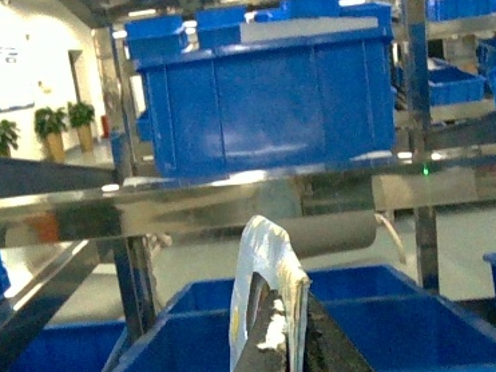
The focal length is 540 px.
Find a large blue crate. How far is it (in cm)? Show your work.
Position in the image: (289, 102)
Endpoints: (151, 119), (390, 90)
Apparent size = √((390 − 151)² + (119 − 90)²) = 241 px
Actual size ≈ 32.6 cm
Depth = focal length × actual size / apparent size = 540 × 32.6 / 241 = 73.0 cm
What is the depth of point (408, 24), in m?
1.095
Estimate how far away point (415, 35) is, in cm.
110.7
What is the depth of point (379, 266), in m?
1.178
